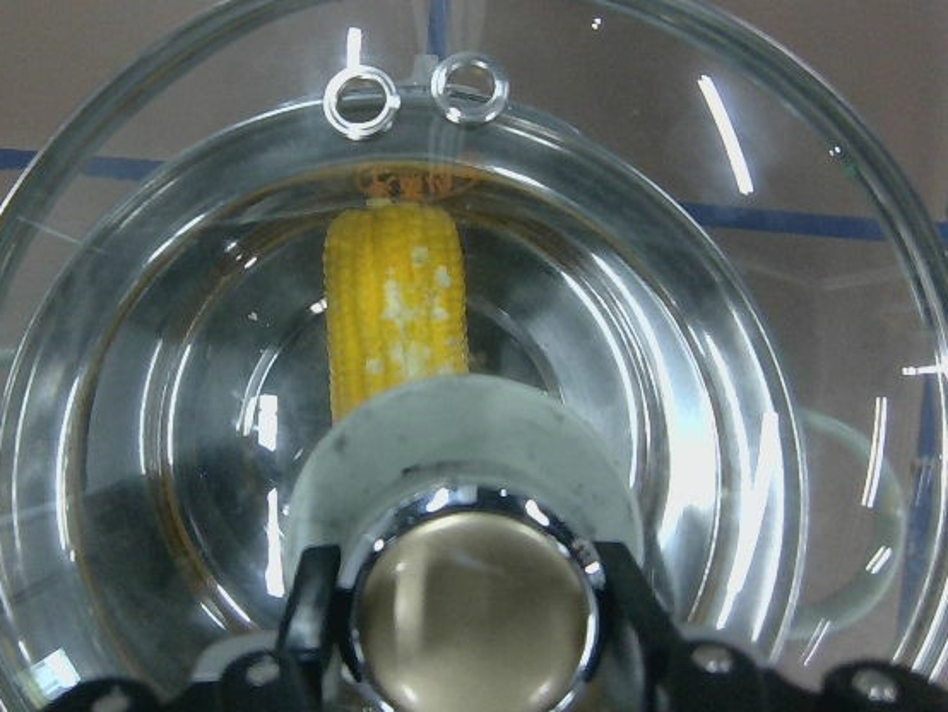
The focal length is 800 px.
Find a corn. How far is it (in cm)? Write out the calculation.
Position in the image: (397, 310)
Opposite edges: (327, 311), (463, 304)
Size in pixels = sqrt((463 - 327)**2 + (311 - 304)**2) = 136 px
Real size ~ 4.8 cm
Depth = focal length * real size / size in pixels = 800 * 4.8 / 136 = 28.2 cm
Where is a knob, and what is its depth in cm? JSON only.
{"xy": [473, 599], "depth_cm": 12.8}
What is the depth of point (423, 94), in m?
0.210
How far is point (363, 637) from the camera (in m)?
0.129
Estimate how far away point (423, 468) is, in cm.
14.8
